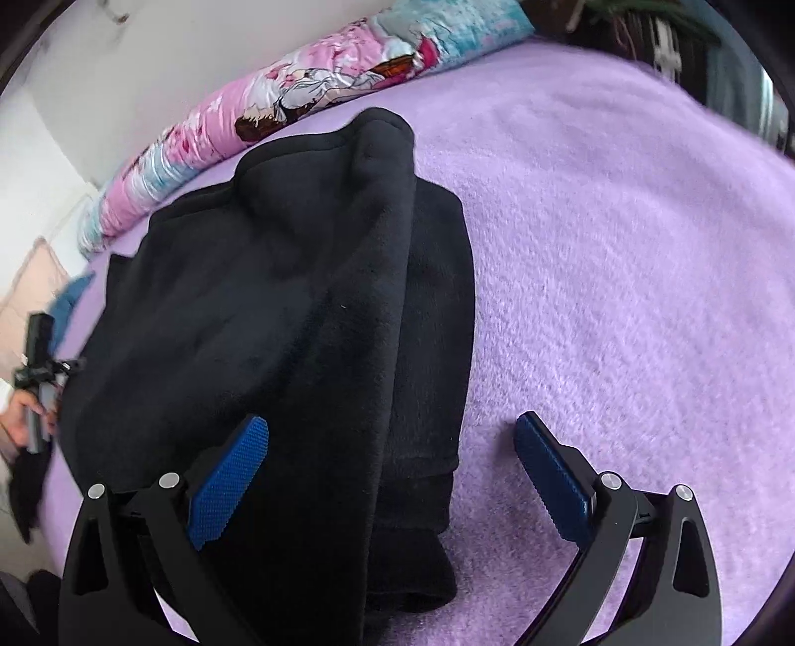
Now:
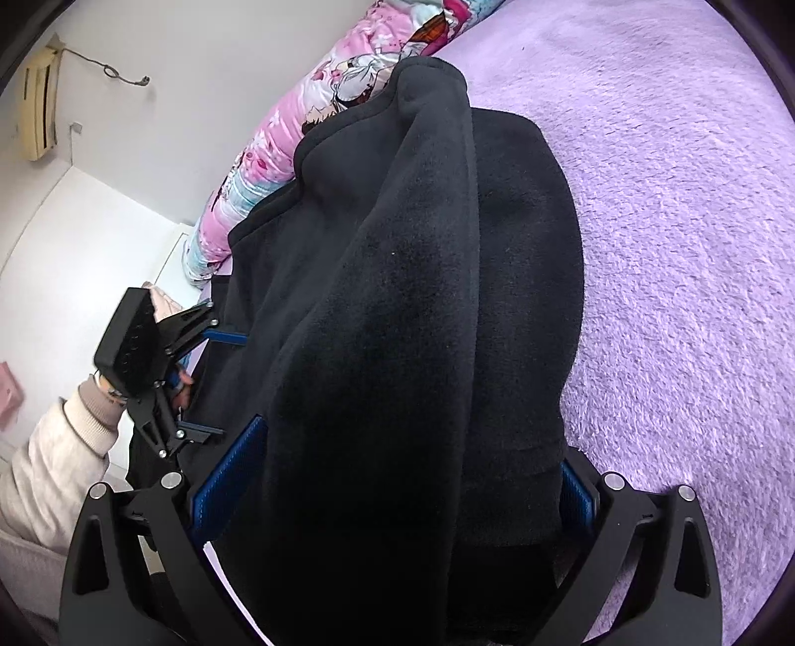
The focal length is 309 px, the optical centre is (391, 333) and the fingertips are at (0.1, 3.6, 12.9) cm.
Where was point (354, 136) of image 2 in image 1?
[302, 165]
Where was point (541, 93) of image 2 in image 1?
[473, 168]
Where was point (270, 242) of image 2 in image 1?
[185, 235]
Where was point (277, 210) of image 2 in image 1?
[202, 205]
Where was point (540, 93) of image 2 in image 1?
[472, 168]
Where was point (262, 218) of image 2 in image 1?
[185, 209]
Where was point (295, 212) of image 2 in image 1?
[220, 213]
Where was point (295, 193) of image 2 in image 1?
[226, 195]
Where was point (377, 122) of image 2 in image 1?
[327, 158]
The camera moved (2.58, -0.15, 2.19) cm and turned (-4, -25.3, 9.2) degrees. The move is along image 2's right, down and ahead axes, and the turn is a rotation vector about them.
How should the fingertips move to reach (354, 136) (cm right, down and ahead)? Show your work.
In image 1: (302, 165)
Lens distortion: too large to triangulate
Depth ≈ 17.1 cm
Right of the camera ≈ -2.4 cm
Down from the camera ≈ -12.9 cm
From the fingertips = (right, down, depth) − fingertips = (-2.4, -12.9, 17.1) − (0.1, 3.6, 12.9) = (-2.5, -16.5, 4.2) cm
If I closed now, would that point be between the fingertips? no
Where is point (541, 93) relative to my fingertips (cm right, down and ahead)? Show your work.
In image 1: (473, 168)
Lens distortion: too large to triangulate
Depth ≈ 12.9 cm
Right of the camera ≈ 9.3 cm
Down from the camera ≈ -14.8 cm
From the fingertips = (right, down, depth) − fingertips = (9.3, -14.8, 12.9) − (0.1, 3.6, 12.9) = (9.2, -18.4, 0.0) cm
If I closed now, would that point be between the fingertips? no
